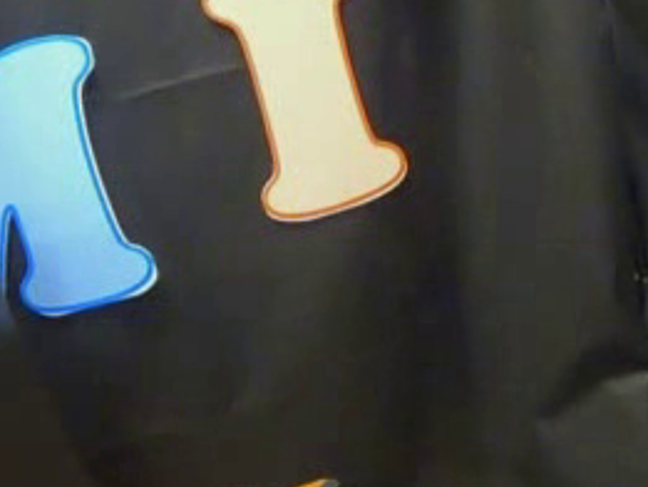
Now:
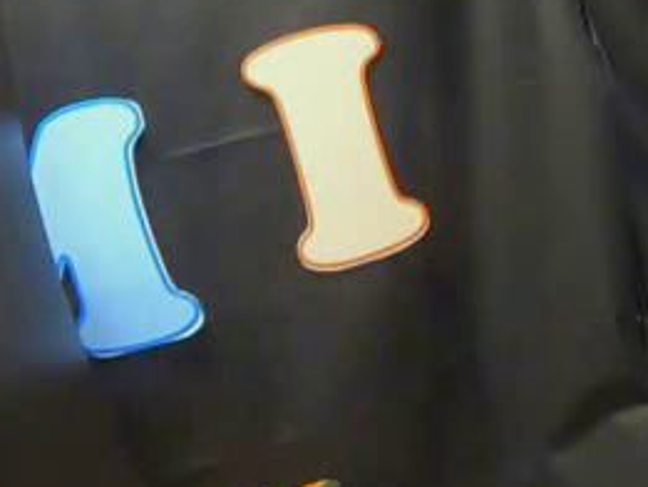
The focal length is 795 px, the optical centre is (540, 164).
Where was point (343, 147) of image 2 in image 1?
[314, 86]
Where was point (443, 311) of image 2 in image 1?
[422, 267]
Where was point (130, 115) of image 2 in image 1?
[80, 53]
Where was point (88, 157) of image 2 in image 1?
[34, 100]
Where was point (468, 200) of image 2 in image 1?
[451, 143]
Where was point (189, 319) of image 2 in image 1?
[142, 274]
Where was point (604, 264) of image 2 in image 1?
[598, 219]
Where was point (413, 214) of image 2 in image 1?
[389, 159]
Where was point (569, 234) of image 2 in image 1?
[560, 186]
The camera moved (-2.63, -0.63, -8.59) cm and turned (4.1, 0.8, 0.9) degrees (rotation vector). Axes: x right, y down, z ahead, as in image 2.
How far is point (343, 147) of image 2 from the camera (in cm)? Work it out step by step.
Same point in image 1: (314, 86)
Lens distortion: too large to triangulate
Depth ~ 94.0 cm
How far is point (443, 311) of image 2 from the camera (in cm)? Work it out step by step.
Same point in image 1: (422, 267)
Lens distortion: too large to triangulate
Depth ~ 100.2 cm
